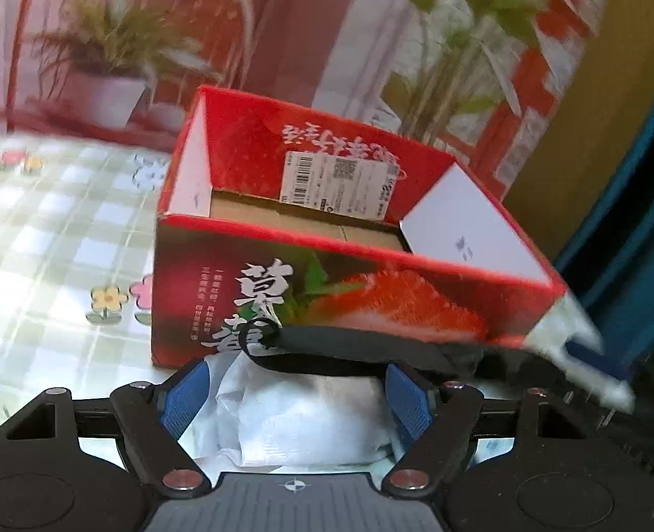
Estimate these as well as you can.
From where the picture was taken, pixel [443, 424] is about 79 millimetres away.
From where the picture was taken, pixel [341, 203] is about 427 millimetres away.
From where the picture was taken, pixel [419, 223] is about 435 millimetres away.
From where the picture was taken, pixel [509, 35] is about 456 millimetres away.
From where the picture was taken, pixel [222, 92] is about 323 millimetres away.
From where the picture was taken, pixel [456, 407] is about 87 millimetres away.
